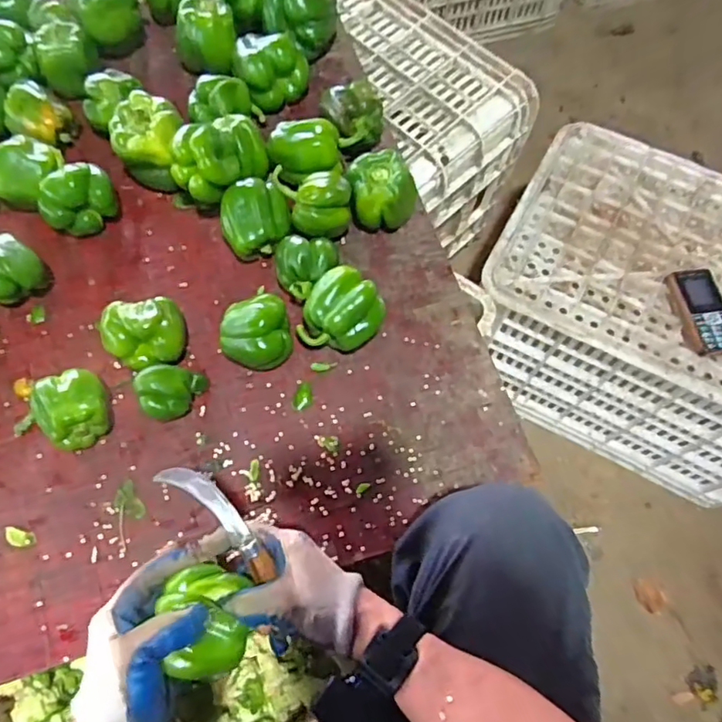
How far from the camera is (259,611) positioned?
0.403 metres

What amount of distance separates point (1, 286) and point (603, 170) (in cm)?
78.9

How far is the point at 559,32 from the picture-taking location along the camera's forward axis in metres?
1.402

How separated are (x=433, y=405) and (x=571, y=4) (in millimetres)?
1186

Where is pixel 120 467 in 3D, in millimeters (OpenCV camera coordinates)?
(-254, 115, 566)

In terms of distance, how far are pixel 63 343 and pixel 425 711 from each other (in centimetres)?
52.3

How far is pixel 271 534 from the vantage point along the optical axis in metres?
0.451

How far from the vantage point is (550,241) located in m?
0.796

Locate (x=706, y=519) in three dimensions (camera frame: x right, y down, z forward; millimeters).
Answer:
(540, 255, 890)

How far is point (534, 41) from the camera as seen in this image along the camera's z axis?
1170 millimetres

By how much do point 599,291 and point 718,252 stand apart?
172 mm

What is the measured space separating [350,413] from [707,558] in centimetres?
65.9

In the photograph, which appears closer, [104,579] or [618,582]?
[104,579]

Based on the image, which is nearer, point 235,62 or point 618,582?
point 235,62

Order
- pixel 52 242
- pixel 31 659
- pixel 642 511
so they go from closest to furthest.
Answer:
pixel 31 659 < pixel 52 242 < pixel 642 511

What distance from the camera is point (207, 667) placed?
40.0cm

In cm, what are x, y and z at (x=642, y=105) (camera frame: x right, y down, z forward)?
(61.4, -55.3, 133.2)

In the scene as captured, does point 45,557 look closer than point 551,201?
Yes

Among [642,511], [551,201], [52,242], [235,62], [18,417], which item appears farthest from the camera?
[642,511]

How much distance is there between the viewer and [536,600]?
1.351 feet

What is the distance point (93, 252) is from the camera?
2.161 ft

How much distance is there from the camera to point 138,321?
22.16 inches

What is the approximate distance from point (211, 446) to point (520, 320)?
453mm
